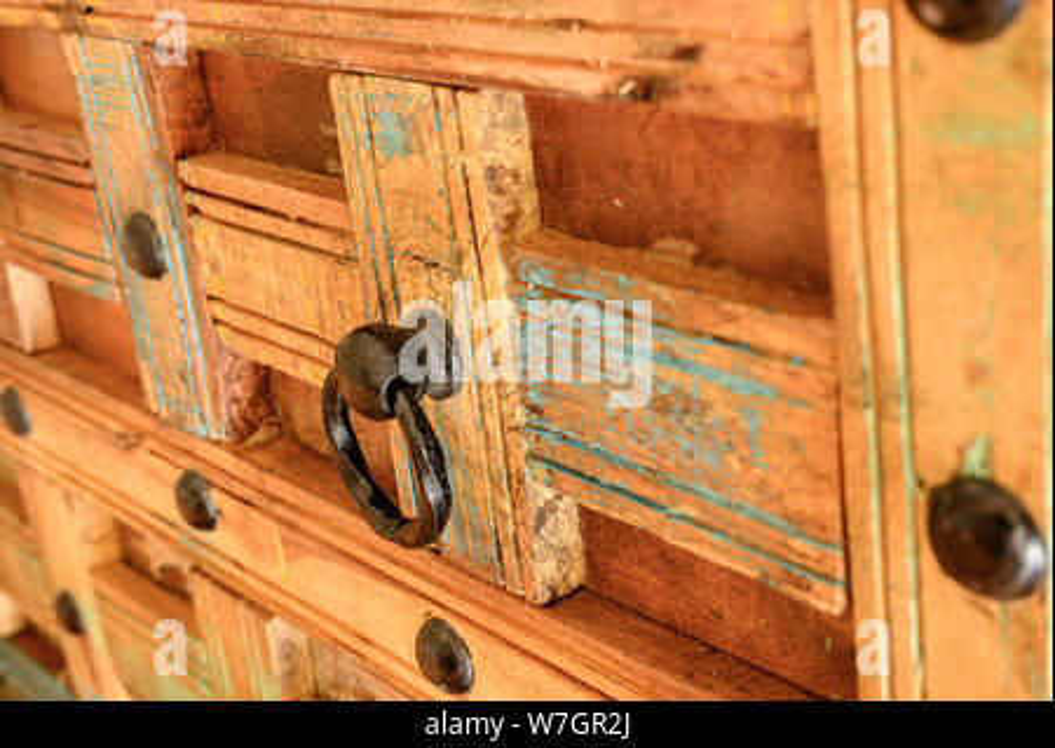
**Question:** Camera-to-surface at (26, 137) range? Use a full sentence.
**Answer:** The estimated depth of the surface at (26, 137) from the camera is 83.6 centimeters.

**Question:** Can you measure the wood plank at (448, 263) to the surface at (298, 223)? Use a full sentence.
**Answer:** Taking depth into account, the wood plank at (448, 263) and the surface at (298, 223) are 9.1 centimeters apart.

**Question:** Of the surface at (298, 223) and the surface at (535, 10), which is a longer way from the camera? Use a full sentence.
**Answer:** Given the surface at (298, 223) and the surface at (535, 10), the farther one from the lens is the surface at (298, 223).

